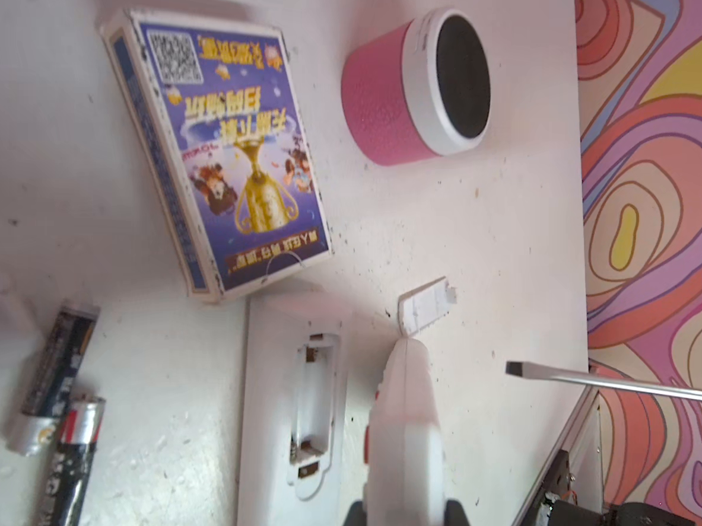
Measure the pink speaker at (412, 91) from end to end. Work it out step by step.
True span ≈ 7.8 cm
Opposite edges: (345, 113), (488, 68)
Span in the image = √((488 - 345)² + (113 - 68)²) = 150 px
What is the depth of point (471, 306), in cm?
33.0
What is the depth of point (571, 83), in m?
0.511
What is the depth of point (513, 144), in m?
0.379
